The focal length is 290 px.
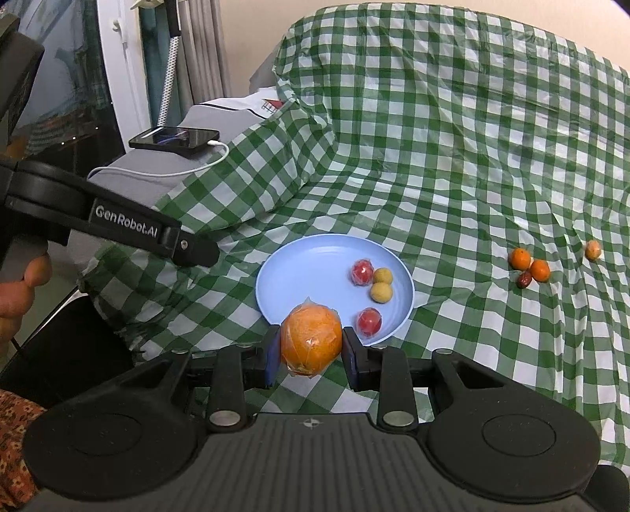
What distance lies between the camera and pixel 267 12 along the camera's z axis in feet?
2.40

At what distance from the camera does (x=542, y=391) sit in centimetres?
23.8

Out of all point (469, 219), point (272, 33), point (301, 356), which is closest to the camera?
point (301, 356)

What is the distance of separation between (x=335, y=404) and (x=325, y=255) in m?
0.22

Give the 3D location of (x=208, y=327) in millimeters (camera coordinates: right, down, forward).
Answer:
(-126, 78, 334)

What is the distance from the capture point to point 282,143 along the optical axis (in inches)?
20.90

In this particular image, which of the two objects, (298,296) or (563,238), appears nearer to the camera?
(298,296)

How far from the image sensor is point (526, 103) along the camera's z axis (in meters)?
0.46

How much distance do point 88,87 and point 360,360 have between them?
1.48 m

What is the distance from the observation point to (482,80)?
47.9 cm

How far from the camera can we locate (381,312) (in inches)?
13.83

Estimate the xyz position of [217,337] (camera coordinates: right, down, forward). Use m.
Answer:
(-0.110, 0.086, 0.322)

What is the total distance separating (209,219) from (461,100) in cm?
58.5

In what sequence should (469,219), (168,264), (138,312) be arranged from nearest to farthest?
(138,312) → (168,264) → (469,219)

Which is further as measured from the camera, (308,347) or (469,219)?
(469,219)

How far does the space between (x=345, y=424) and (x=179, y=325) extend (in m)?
0.33

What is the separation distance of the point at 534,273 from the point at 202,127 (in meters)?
0.63

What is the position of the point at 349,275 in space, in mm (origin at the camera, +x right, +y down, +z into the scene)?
(51, 17, 403)

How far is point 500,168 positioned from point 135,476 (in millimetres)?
696

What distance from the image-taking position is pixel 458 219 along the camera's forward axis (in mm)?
497

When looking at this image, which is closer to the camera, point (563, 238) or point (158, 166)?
point (158, 166)

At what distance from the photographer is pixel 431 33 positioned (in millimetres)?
478

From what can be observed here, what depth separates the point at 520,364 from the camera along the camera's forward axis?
276 millimetres
